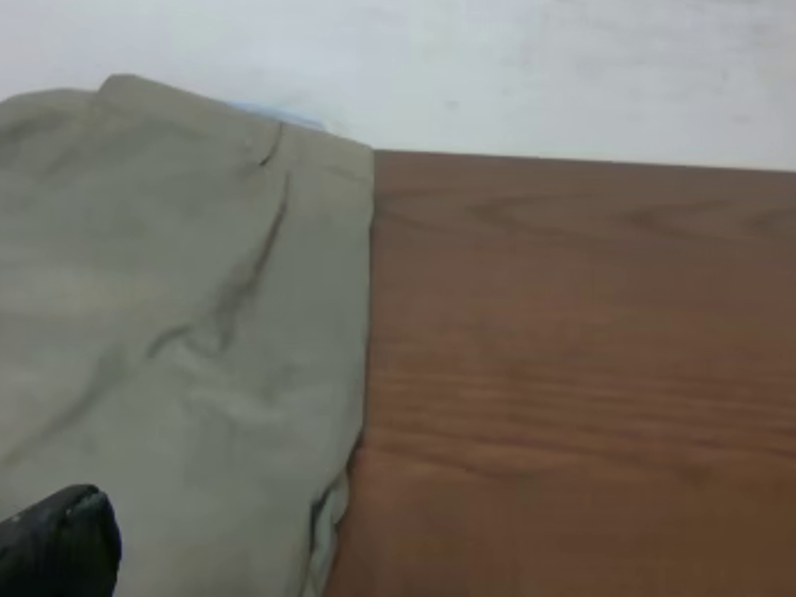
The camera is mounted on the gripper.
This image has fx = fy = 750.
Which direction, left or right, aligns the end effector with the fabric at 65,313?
left

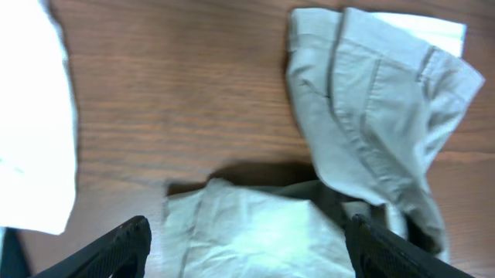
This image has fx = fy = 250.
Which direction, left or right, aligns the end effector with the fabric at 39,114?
left

